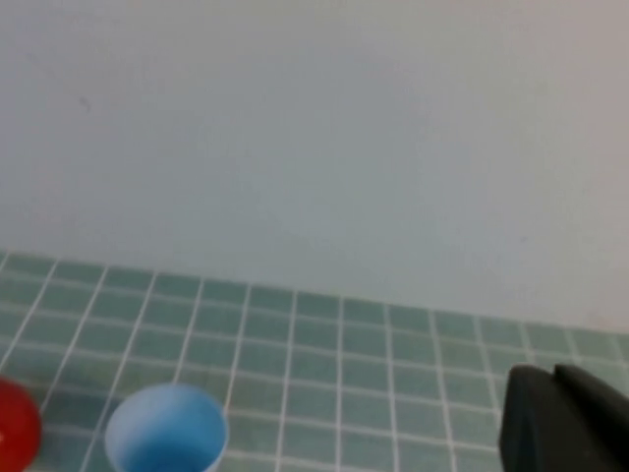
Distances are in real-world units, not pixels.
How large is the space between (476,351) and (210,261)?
0.29 meters

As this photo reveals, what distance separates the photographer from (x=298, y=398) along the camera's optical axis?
0.54 m

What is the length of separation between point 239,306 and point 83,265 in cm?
16.9

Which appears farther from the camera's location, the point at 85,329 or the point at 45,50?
the point at 85,329

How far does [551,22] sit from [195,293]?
0.41 m

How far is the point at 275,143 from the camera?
20.45 inches

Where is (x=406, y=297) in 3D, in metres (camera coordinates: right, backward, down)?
(0.109, -0.646, 0.060)

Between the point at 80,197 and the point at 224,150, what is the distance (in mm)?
154

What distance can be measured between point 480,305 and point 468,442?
0.542 ft

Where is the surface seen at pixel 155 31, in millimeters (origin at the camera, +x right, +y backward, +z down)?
(-115, -458, -162)

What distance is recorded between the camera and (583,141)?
1.669ft

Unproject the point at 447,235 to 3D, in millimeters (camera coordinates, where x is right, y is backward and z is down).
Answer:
(139, -584, -7)

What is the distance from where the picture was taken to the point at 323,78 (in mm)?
477

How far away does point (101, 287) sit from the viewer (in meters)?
0.60

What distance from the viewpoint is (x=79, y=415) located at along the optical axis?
1.627ft

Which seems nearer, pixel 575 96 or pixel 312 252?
pixel 575 96

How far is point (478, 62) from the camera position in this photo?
0.46m

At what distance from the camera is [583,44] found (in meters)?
0.45

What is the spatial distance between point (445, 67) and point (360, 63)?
0.07 meters

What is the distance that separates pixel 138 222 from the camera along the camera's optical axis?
588mm
